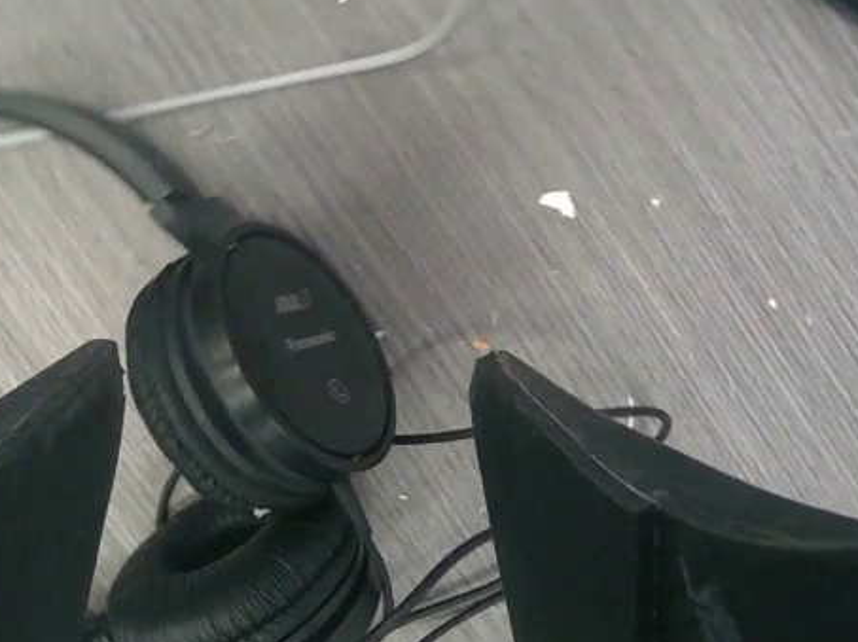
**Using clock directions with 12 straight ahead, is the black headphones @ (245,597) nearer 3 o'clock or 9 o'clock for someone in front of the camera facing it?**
3 o'clock

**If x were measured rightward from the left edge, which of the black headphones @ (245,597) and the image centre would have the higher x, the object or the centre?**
the centre

